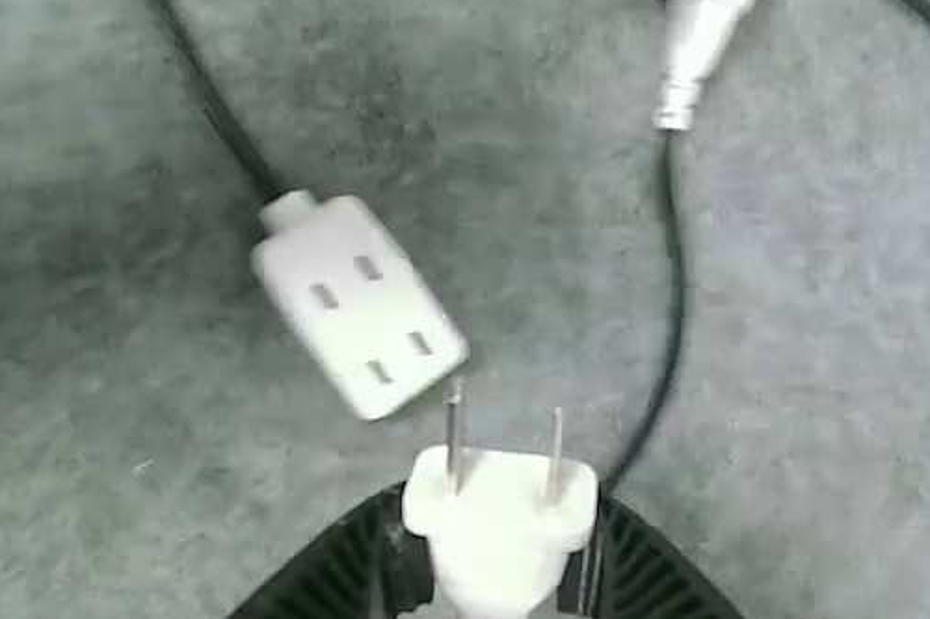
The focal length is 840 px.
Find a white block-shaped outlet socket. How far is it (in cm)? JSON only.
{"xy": [356, 302], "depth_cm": 19.9}
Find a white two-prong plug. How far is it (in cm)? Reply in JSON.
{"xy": [497, 512], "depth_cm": 12.3}
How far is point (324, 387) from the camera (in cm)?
21.4
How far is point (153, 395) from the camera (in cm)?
20.2
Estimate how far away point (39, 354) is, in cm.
19.5
